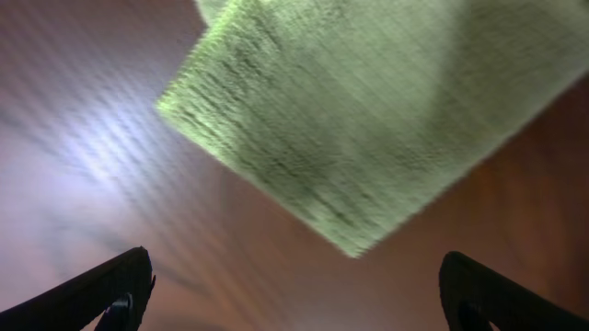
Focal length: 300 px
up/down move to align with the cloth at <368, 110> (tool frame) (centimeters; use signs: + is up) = 3.7
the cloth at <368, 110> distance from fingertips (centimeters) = 8.1
